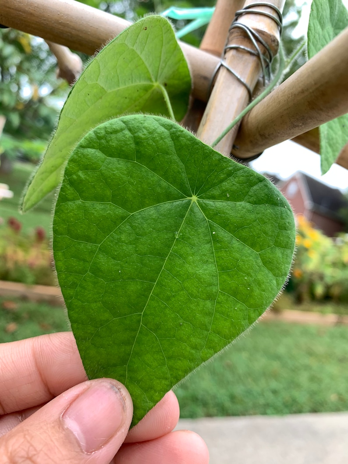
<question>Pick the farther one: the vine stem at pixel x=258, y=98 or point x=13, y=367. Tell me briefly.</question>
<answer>Farther: point x=13, y=367</answer>
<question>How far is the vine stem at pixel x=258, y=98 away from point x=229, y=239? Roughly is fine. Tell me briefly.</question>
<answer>Straight line: 45mm.</answer>
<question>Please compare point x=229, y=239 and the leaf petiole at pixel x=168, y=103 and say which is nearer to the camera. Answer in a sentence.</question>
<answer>Point x=229, y=239 is nearer the lens.</answer>
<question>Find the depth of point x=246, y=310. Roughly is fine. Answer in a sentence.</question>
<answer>It's roughly 118mm from the lens.</answer>
